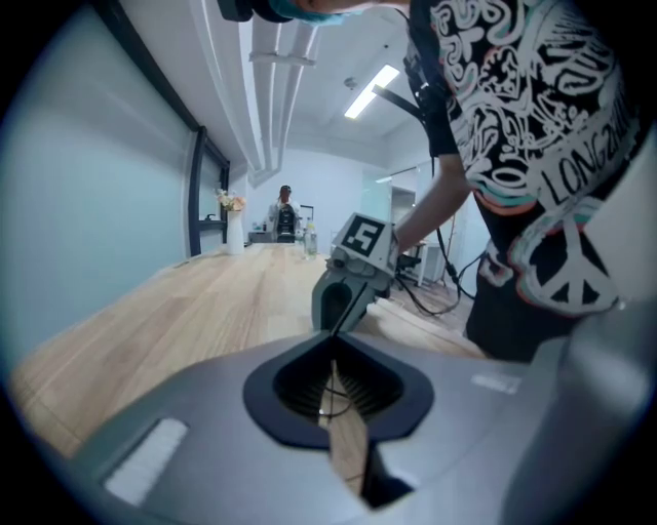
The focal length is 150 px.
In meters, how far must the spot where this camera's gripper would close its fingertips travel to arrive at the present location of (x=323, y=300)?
0.13

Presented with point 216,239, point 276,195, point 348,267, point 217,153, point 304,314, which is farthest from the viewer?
point 276,195

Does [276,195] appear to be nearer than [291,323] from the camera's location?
No

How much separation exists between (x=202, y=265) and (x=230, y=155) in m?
1.96

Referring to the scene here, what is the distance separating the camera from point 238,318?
0.821 feet

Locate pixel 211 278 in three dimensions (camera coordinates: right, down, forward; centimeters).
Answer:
(-38.5, 7.1, 42.6)

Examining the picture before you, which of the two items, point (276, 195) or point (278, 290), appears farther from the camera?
point (276, 195)

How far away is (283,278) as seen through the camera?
484 mm

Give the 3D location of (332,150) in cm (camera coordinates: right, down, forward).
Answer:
(2.3, -257.2, 329.7)

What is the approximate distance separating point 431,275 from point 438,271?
0.517 feet

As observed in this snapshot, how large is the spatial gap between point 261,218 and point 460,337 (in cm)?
346.5

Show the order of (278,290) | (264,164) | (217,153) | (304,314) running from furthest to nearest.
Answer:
1. (264,164)
2. (217,153)
3. (278,290)
4. (304,314)

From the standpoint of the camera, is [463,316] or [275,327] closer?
[275,327]

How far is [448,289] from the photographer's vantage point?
7.665 ft

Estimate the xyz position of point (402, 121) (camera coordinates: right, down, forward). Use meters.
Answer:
(1.653, -3.123, 2.690)

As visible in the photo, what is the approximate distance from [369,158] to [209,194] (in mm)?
3710

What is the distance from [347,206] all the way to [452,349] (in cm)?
373.5

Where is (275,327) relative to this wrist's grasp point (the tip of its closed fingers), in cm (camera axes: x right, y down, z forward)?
(-10.2, 6.8, 13.1)

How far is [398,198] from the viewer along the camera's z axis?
3.75m

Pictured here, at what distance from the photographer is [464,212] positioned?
2086 millimetres

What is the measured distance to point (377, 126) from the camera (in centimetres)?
305.8

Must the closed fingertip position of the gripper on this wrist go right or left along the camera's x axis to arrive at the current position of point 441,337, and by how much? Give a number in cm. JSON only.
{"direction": "right", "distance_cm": 18.7}

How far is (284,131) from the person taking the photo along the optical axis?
1.60 m

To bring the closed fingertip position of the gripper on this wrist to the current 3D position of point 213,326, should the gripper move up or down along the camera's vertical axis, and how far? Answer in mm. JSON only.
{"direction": "down", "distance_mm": 66}

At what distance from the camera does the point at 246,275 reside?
1.594ft

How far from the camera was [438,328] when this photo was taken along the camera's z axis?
0.25 meters

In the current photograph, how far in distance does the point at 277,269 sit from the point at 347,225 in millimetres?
429
